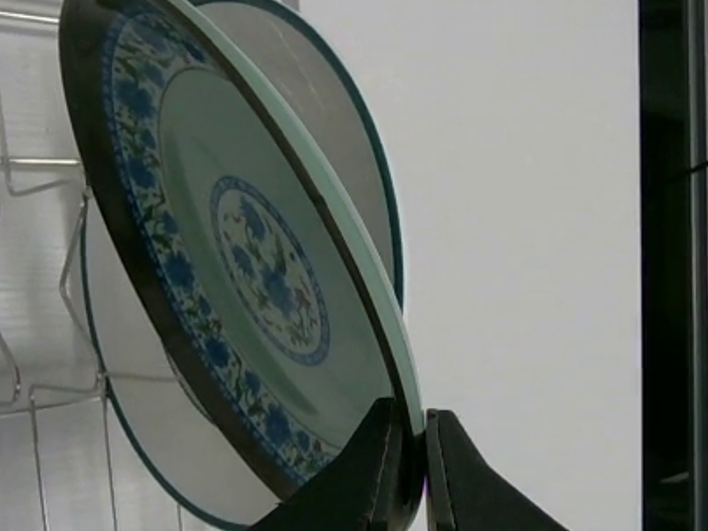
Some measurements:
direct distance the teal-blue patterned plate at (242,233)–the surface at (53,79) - 20.0 cm
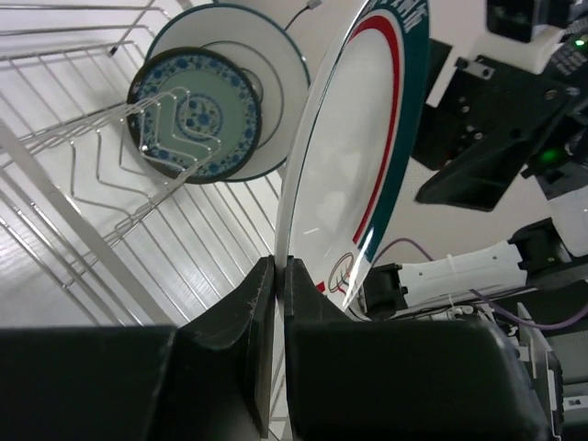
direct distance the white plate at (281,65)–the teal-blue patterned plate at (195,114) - 11.5 cm
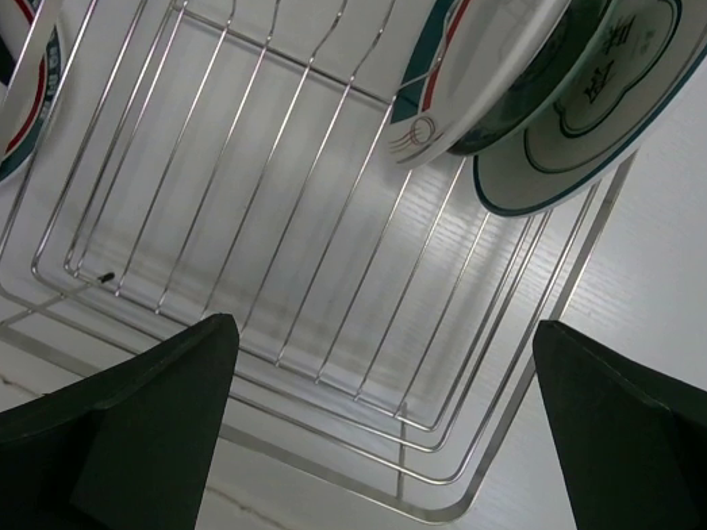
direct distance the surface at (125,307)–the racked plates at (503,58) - 32.2 cm
